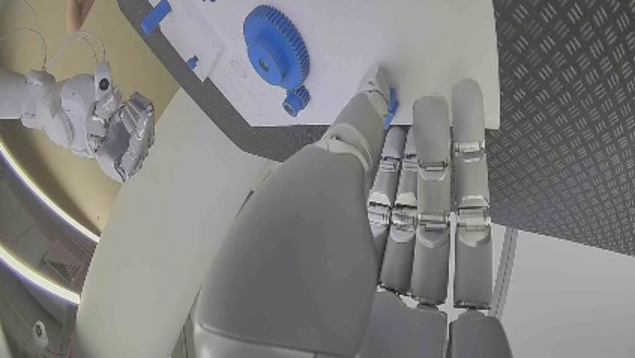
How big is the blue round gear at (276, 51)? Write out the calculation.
Actual size ≈ 5.7 cm
Opposite edges: (255, 8), (294, 87)
Size in pixels = √((294 - 255)² + (87 - 8)²) = 88 px
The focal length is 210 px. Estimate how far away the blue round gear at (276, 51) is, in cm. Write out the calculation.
Depth = focal length · actual size / size in pixels = 210 · 5.7 / 88 = 13.6 cm
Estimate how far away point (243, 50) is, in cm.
17.7
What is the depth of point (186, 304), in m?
1.081
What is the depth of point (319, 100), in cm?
17.9
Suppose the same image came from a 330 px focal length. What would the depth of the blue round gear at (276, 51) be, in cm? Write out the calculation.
Depth = focal length · actual size / size in pixels = 330 · 5.7 / 88 = 21.4 cm
